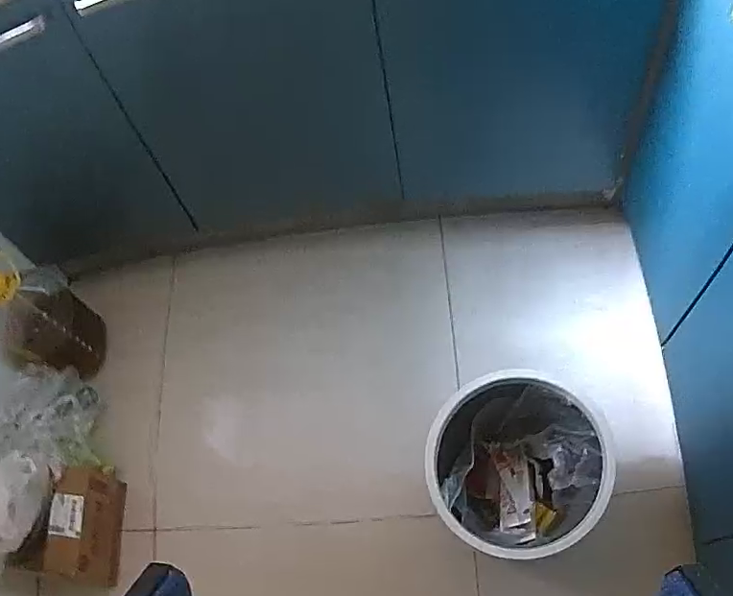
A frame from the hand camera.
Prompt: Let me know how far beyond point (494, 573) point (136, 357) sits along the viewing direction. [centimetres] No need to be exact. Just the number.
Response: 30

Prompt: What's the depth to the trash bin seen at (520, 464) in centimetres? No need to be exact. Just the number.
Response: 81

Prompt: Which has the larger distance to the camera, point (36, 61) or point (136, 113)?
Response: point (136, 113)

